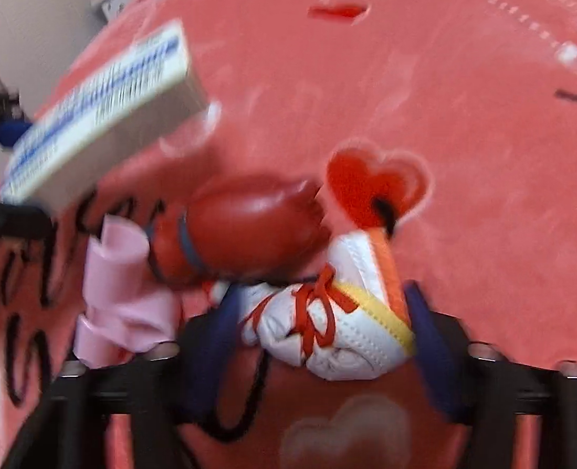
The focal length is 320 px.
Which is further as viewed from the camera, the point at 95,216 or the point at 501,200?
the point at 95,216

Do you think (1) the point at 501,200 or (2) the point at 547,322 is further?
(1) the point at 501,200

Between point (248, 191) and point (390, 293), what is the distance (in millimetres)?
57

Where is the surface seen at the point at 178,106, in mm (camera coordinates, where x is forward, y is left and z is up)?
(94, 36, 40)

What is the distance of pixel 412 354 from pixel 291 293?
0.043 m

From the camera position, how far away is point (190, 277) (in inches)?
4.86

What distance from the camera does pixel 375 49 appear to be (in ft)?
0.661

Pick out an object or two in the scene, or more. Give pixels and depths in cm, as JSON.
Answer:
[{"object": "crumpled white wrapper", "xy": [341, 334], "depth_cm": 8.8}]

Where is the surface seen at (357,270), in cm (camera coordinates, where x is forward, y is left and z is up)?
(9.9, -2.1, -1.1)

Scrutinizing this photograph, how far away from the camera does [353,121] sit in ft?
0.543

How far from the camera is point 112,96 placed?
92mm

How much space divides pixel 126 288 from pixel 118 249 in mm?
16

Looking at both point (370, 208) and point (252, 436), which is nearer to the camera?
point (252, 436)

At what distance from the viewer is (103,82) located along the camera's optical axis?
10.0 centimetres

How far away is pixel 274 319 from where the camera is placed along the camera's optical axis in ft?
0.317

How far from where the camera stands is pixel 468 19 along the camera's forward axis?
0.696ft

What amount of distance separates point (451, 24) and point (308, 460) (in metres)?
0.312

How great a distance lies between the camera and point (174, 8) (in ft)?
1.175
